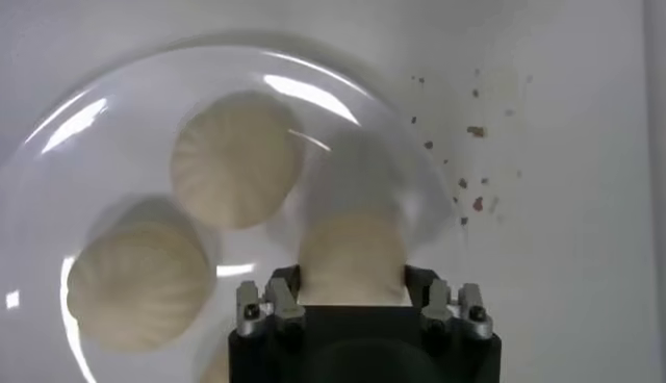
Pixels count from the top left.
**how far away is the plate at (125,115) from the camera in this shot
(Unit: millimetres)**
225 mm

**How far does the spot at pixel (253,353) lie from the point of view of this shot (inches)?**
5.3 in

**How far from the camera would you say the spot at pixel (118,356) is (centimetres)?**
23.5 cm

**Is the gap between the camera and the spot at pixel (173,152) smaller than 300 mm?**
yep

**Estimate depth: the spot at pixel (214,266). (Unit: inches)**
9.5 in

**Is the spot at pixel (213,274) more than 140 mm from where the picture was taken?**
yep

